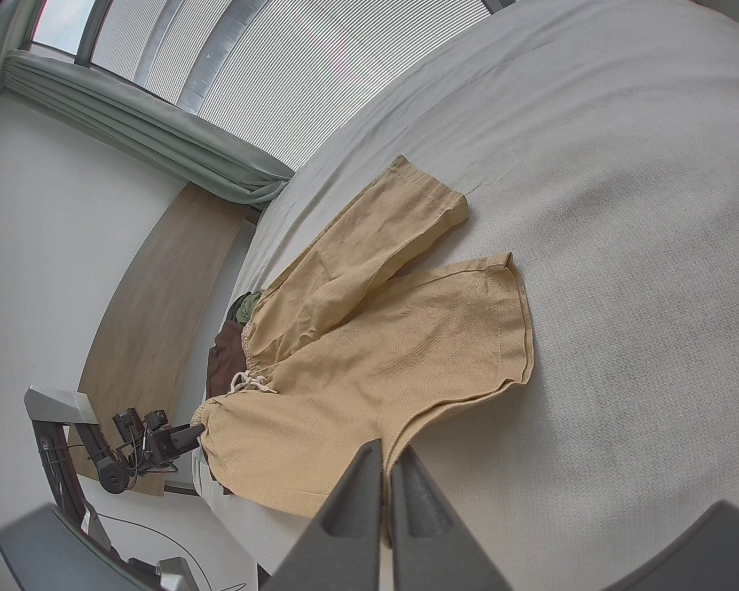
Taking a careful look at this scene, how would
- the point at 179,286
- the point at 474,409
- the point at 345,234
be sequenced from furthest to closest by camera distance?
the point at 179,286 > the point at 345,234 > the point at 474,409

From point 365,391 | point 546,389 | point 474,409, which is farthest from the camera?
point 365,391

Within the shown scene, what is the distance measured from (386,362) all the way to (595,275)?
0.592 feet

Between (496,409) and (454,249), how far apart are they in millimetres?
147

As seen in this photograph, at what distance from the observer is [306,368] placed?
0.942 ft

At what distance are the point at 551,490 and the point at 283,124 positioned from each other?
1491 millimetres

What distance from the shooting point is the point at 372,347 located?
23.4 centimetres

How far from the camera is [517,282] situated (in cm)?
16.5

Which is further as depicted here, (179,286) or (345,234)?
(179,286)

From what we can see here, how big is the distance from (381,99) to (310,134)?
0.51m

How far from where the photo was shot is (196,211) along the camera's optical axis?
1.10 metres

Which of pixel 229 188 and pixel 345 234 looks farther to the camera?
pixel 229 188

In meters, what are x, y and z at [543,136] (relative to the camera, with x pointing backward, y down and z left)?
(-0.193, -0.170, -0.178)

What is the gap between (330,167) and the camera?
730 millimetres

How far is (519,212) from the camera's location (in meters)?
0.19

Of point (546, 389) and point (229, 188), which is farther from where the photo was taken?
point (229, 188)

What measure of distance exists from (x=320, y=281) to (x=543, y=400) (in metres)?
0.32

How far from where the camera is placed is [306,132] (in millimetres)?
1116

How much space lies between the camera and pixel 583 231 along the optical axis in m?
0.14

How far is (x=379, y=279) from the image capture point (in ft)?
0.83

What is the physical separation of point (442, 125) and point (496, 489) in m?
0.47

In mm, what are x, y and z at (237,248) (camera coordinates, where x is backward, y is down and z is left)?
(-1216, -260, 709)

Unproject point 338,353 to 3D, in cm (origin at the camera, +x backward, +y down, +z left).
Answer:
(-26.1, 6.3, 3.4)
